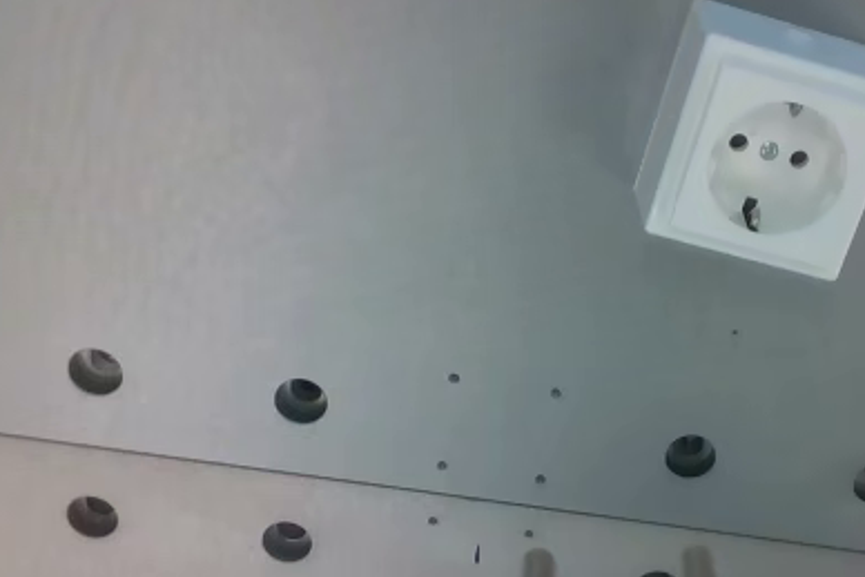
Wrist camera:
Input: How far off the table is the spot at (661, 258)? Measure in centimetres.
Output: 0.0 centimetres
